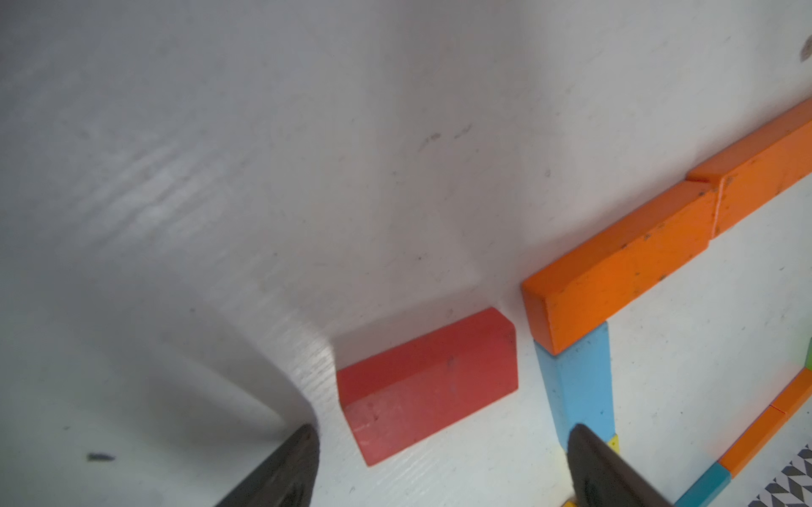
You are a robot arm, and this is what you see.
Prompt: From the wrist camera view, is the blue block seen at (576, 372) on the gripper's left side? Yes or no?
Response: No

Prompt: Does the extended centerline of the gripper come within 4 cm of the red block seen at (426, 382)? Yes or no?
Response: Yes

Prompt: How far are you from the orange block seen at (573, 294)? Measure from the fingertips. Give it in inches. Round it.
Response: About 3 in

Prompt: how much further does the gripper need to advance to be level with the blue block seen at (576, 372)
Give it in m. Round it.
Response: About 0.03 m

